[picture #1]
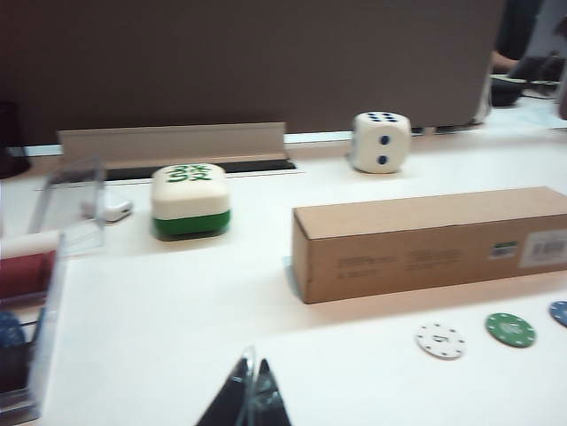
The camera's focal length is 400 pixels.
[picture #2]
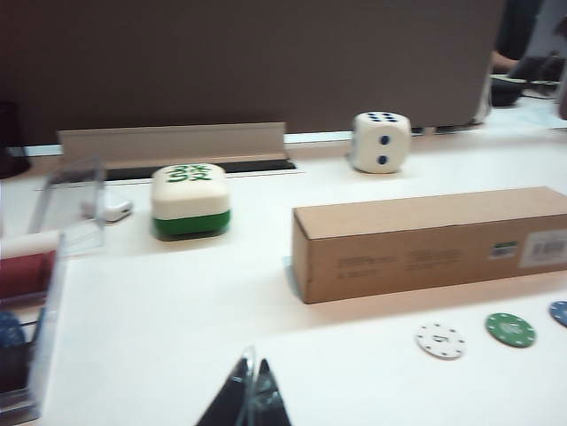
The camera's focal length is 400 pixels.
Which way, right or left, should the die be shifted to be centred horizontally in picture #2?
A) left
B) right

A

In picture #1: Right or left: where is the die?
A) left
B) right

B

